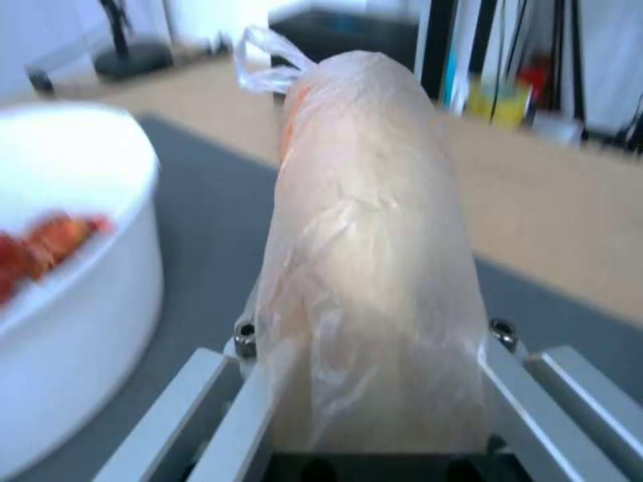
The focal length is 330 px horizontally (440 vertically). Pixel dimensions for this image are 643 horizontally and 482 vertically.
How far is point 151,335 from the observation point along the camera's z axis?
0.834 ft

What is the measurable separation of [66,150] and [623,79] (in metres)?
2.865

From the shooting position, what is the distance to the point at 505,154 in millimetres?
403

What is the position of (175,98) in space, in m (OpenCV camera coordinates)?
(-0.248, -0.180, 0.549)

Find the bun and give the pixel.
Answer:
(369, 268)

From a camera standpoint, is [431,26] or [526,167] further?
[431,26]

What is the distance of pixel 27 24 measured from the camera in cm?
71.7

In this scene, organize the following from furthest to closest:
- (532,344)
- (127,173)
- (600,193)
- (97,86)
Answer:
(97,86) → (600,193) → (127,173) → (532,344)

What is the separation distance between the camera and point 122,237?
19.0 centimetres

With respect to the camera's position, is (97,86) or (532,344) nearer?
(532,344)

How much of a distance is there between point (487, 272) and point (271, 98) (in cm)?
39.4

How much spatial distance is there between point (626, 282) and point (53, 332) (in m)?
0.404

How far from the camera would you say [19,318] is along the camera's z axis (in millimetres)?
147

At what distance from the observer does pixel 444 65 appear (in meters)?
0.652

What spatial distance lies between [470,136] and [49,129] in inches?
18.28

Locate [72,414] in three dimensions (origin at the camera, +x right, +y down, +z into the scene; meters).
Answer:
(-0.154, 0.080, 0.200)

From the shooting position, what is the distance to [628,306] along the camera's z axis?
254mm

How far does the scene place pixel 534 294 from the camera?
26.5cm
